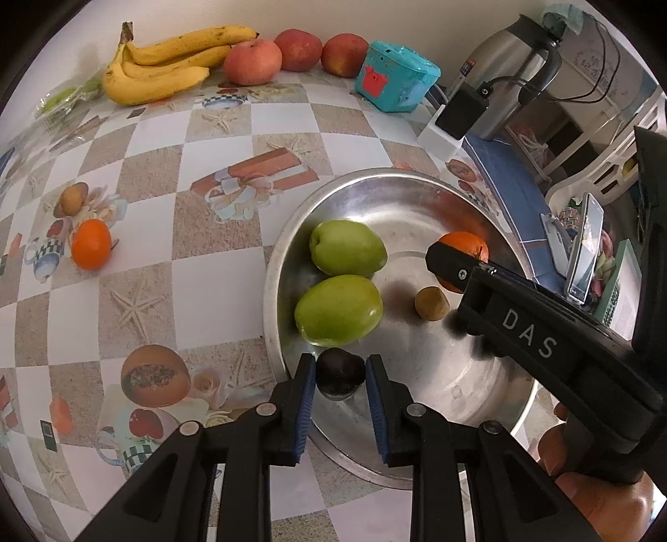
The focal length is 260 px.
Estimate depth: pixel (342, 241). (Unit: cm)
It's 14.7 cm away.
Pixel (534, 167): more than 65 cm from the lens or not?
No.
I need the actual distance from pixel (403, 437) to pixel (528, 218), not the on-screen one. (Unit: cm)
About 37.6 cm, straight-line.
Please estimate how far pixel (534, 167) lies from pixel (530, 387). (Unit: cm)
Around 50.0 cm, point to point.
